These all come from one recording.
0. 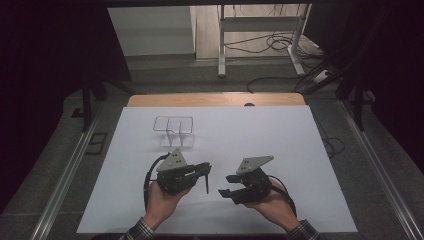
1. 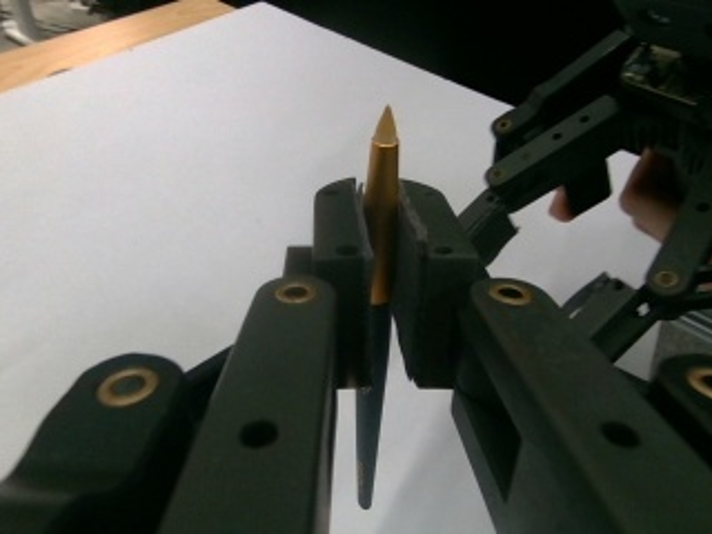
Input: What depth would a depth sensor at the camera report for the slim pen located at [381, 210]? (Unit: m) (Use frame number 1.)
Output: Approximately 0.105 m.
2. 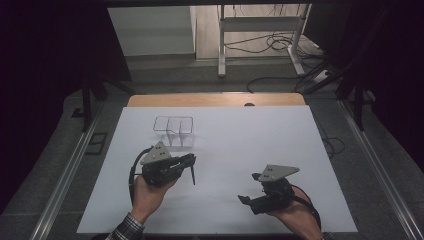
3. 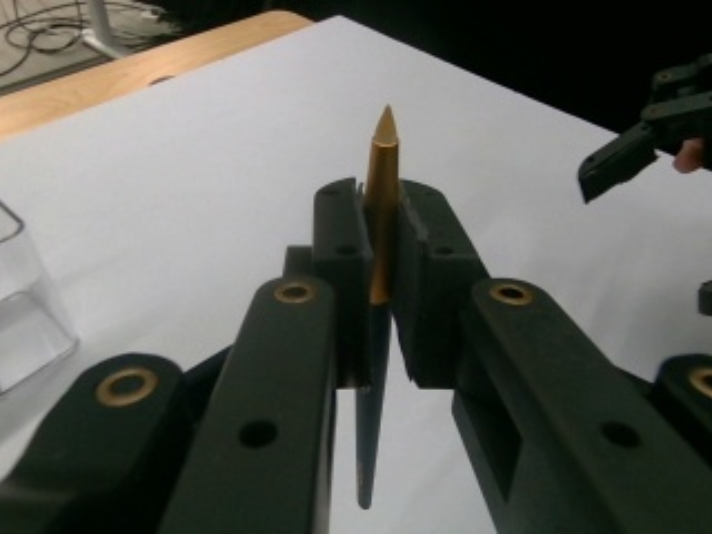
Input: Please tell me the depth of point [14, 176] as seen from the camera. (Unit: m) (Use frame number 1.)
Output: Approximately 0.316 m.
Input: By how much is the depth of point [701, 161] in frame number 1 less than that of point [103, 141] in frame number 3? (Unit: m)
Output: 0.230 m.
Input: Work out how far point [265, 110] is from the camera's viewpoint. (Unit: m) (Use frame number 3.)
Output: Approximately 0.443 m.
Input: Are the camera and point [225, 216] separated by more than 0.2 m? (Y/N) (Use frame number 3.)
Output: Y.
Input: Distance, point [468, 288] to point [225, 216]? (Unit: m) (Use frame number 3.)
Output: Approximately 0.279 m.
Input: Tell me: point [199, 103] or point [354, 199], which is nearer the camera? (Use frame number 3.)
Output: Point [354, 199].
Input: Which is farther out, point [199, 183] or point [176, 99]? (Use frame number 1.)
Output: Point [176, 99].
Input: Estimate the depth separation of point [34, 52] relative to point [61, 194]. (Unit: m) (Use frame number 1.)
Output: Approximately 0.154 m.
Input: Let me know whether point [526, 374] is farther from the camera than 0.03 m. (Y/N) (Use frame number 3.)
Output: Y.
